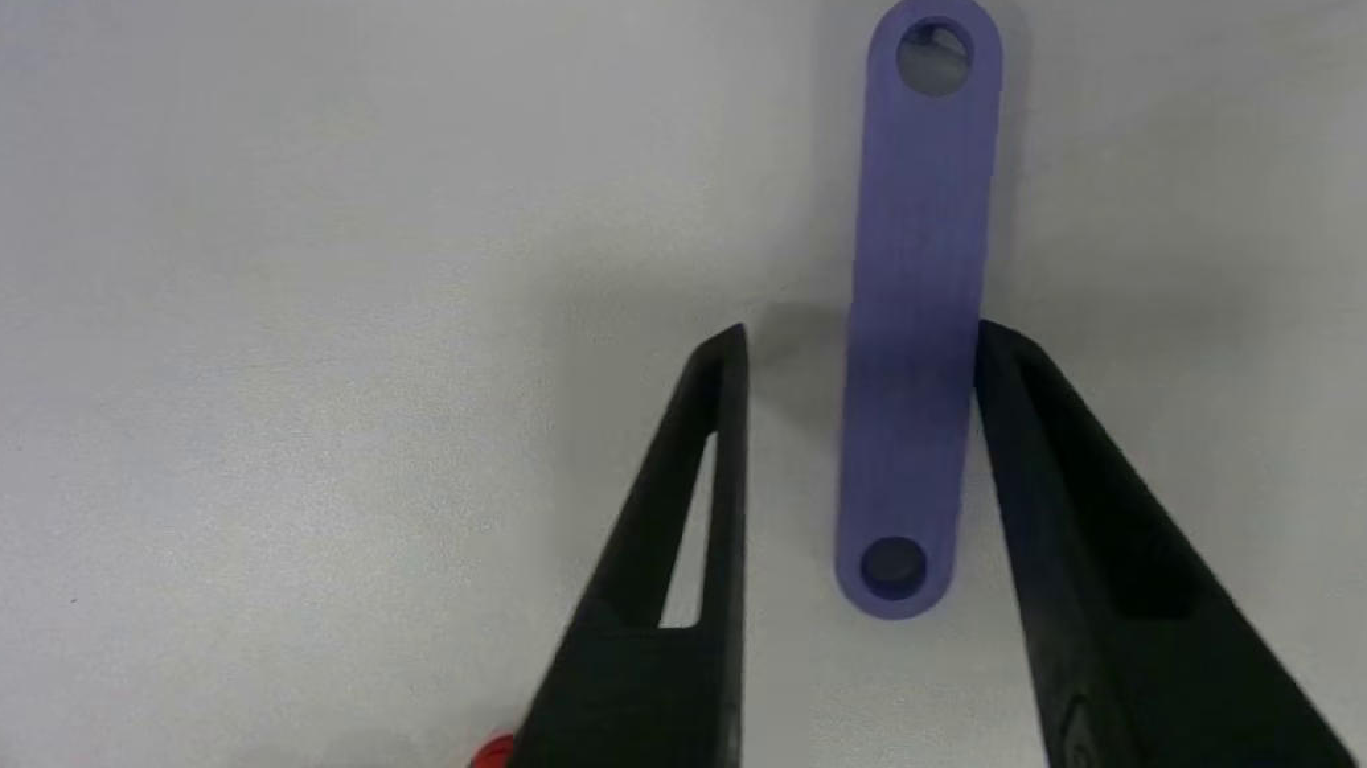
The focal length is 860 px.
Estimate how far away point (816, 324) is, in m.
0.126
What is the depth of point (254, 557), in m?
0.139
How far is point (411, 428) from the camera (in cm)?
13.3
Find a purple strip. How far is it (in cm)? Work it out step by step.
Location: (930, 131)
Opposite edges: (853, 300), (978, 309)
Size in pixels = sqrt((978 - 853)^2 + (309 - 300)^2) = 125 px
Actual size ≈ 1.7 cm
Distance = focal length * actual size / size in pixels = 860 * 1.7 / 125 = 11.7 cm
